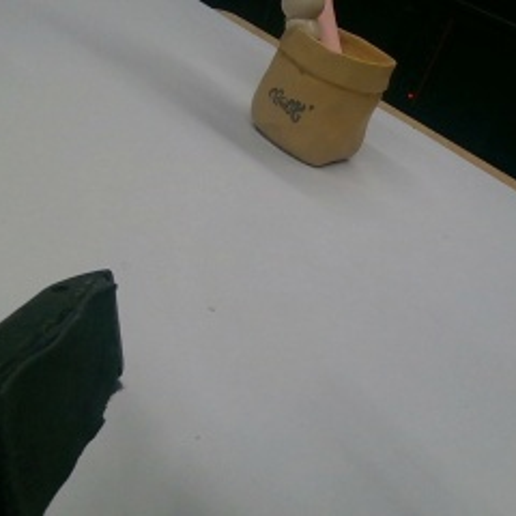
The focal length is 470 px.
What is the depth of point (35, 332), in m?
0.067
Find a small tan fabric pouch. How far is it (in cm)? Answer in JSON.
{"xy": [321, 87], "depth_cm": 29.7}
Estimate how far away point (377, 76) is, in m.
0.298
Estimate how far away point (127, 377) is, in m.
0.156
